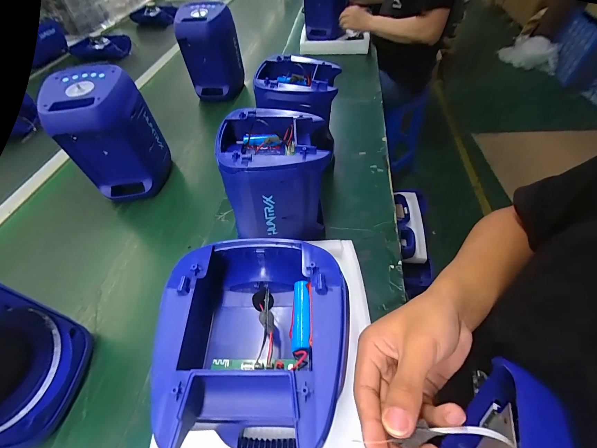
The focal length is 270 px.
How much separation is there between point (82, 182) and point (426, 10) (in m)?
1.22

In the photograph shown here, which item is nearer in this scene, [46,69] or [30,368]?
[30,368]

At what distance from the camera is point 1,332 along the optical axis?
14.54 inches

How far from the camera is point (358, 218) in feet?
1.97

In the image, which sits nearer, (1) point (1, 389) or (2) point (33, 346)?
(1) point (1, 389)

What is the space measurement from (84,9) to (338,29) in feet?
4.91

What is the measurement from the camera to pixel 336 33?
47.32 inches

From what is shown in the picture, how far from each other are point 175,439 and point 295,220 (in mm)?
344

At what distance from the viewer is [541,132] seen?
215.5cm

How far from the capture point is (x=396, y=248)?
1.793ft

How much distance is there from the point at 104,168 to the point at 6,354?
39.8 centimetres

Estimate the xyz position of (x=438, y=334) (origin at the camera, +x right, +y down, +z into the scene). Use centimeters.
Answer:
(11.8, 9.4, 23.3)

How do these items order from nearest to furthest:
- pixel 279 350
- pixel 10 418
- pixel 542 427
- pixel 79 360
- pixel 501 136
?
1. pixel 542 427
2. pixel 279 350
3. pixel 10 418
4. pixel 79 360
5. pixel 501 136

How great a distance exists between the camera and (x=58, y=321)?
0.41 meters

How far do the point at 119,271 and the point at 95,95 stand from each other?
0.35 metres

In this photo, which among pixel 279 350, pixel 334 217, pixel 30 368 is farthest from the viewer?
pixel 334 217

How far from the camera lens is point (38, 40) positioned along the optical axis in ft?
4.27

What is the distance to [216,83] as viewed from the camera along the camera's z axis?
985mm

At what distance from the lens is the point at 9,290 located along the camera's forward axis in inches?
13.94

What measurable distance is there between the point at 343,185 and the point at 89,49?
150.5cm

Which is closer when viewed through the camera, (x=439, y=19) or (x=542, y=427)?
(x=542, y=427)

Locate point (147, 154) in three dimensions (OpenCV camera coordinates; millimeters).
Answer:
(-351, -161, 641)

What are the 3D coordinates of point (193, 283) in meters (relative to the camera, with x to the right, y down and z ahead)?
(-0.099, 0.055, 0.258)
